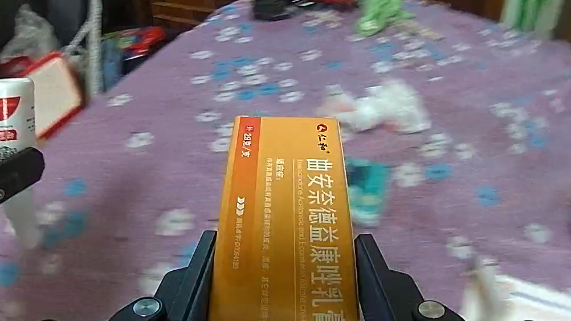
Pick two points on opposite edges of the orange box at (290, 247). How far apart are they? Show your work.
True span ≈ 4.4 cm
Edge pixels: (216, 246), (353, 248)
Apparent span = √((353 − 216)² + (248 − 246)²) = 137 px
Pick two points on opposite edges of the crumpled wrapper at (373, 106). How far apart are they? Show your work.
True span ≈ 9.9 cm
Edge pixels: (321, 106), (424, 106)
Apparent span = 424 − 321 = 103 px
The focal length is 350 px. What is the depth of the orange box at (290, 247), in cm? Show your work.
Distance = focal length × true span ÷ apparent span = 350 × 4.4 ÷ 137 = 11.2 cm
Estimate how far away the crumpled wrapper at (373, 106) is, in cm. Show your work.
Distance = focal length × true span ÷ apparent span = 350 × 9.9 ÷ 103 = 33.6 cm
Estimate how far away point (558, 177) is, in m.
0.278
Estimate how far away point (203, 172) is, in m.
0.294
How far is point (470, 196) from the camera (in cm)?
26.7
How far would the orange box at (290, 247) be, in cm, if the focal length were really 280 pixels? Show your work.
Distance = focal length × true span ÷ apparent span = 280 × 4.4 ÷ 137 = 9.0 cm
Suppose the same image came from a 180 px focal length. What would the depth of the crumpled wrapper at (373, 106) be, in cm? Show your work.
Distance = focal length × true span ÷ apparent span = 180 × 9.9 ÷ 103 = 17.3 cm
